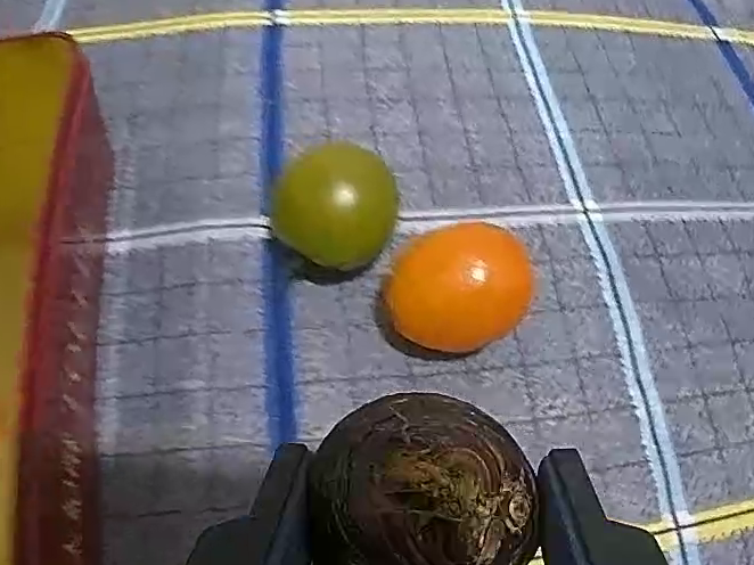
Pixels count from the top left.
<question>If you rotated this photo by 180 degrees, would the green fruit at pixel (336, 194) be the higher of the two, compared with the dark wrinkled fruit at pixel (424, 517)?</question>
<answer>no</answer>
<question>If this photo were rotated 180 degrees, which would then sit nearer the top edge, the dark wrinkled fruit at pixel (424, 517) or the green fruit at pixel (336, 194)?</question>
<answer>the dark wrinkled fruit</answer>
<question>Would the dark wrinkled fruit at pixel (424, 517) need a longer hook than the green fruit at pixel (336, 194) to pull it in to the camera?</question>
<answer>no</answer>
